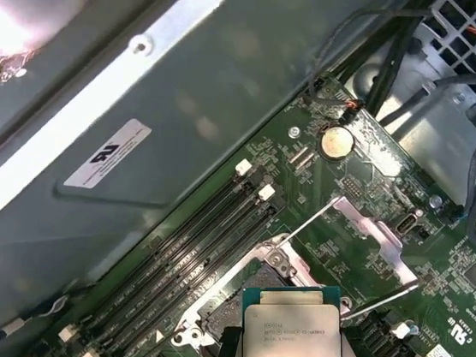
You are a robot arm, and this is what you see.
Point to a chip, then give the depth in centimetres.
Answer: <288, 355>, 14.9 cm
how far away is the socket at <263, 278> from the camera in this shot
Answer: 21.4 cm
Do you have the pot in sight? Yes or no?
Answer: no
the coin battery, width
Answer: 2.2 cm
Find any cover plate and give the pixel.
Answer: <387, 246>
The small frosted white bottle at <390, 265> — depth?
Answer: The camera can't see the small frosted white bottle from here.
